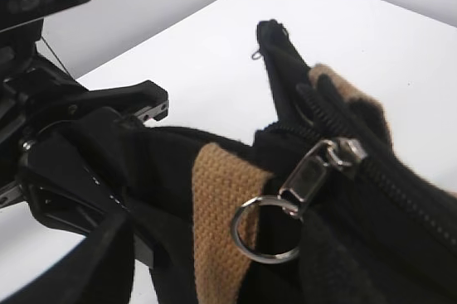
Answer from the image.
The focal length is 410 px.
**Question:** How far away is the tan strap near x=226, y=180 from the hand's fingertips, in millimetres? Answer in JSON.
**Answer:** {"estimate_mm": 19}

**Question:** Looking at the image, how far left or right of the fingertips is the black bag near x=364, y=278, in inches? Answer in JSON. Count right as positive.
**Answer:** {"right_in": 1.1}

